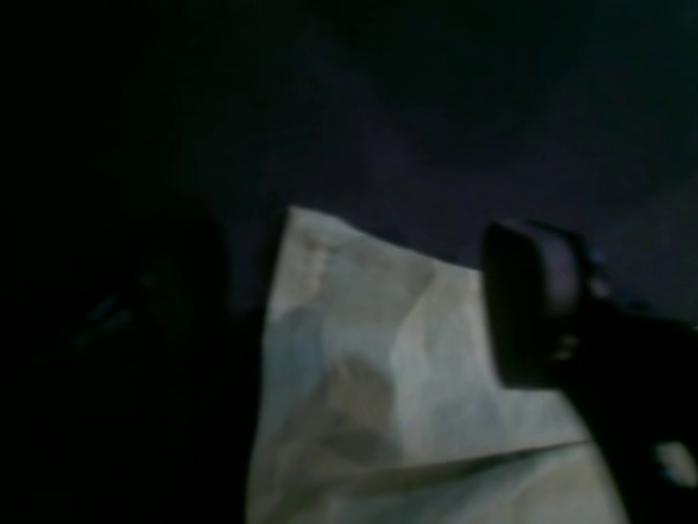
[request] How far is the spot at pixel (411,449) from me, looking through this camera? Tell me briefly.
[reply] The z-distance from the camera to the spot at pixel (411,449) is 149 mm.
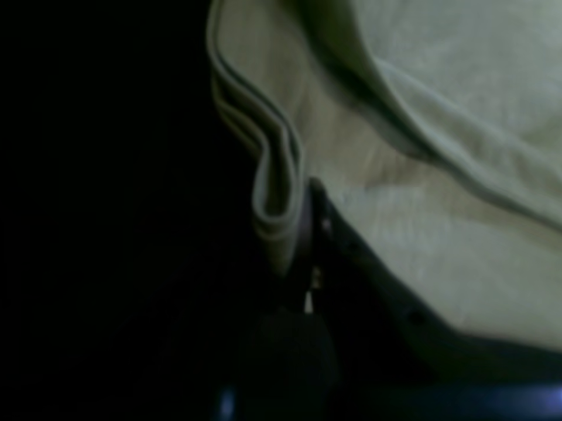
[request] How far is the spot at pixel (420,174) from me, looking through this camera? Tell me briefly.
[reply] The z-distance from the camera to the spot at pixel (420,174) is 148 mm.
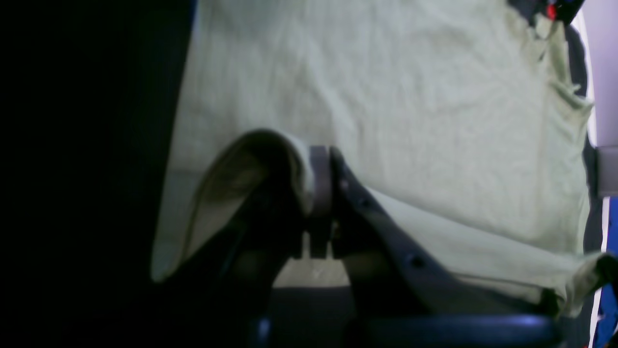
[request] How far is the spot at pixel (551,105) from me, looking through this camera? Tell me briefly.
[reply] The z-distance from the camera to the spot at pixel (551,105) is 417 mm.
